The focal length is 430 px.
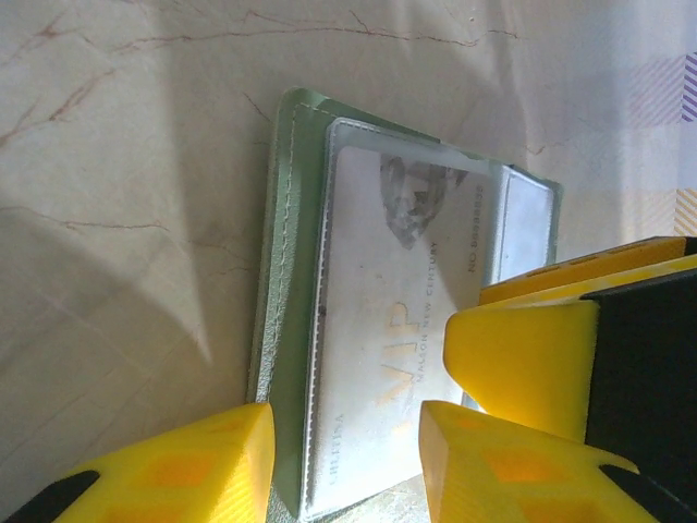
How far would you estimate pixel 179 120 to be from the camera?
80mm

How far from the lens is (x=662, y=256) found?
0.373 ft

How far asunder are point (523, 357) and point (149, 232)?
74 millimetres

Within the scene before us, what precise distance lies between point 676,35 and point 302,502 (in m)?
0.594

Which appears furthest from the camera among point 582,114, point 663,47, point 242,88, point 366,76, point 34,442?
point 663,47

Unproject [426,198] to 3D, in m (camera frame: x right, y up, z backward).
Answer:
(0.023, 0.017, -0.115)

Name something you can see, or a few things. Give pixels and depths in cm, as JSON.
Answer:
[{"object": "sage-green card holder", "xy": [285, 218], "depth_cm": 9.1}, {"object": "grey-white credit card", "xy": [381, 284], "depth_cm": 10.8}]

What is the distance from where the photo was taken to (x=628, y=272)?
92 millimetres

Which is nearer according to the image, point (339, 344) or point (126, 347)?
point (126, 347)

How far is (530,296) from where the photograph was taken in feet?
0.322

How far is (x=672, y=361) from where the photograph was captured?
7.0cm

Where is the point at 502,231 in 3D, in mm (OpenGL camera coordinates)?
(55, 11, -145)

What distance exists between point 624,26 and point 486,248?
0.279 metres

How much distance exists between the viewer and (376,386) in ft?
0.363

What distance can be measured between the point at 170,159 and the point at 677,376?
9.6cm

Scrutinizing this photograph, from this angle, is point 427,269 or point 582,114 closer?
point 427,269

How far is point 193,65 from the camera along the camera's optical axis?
0.265ft

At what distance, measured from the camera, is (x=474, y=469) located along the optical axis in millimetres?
62
